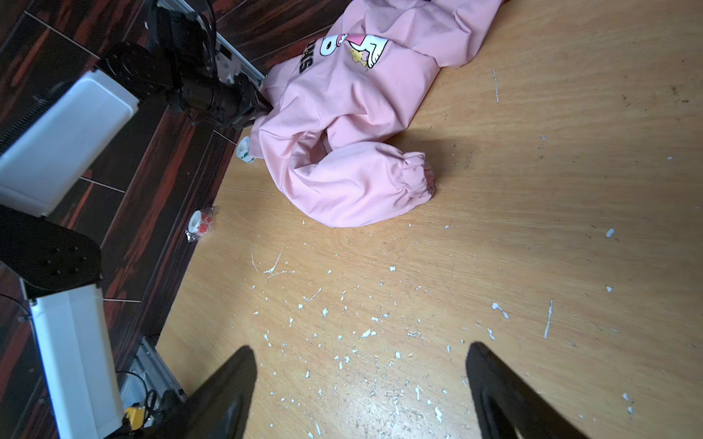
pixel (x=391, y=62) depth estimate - 35 centimetres
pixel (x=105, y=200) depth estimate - 54 centimetres
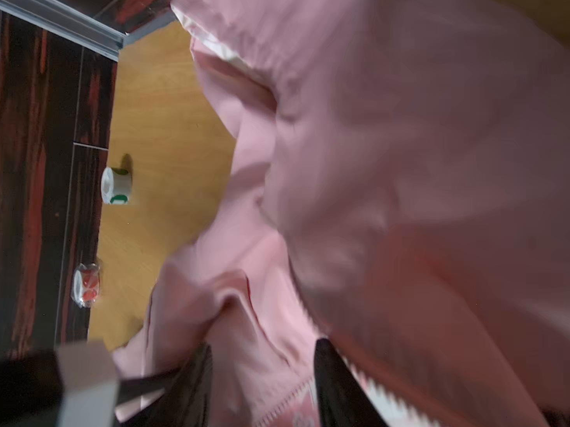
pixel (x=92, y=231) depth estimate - 53 centimetres
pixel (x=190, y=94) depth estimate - 30 centimetres
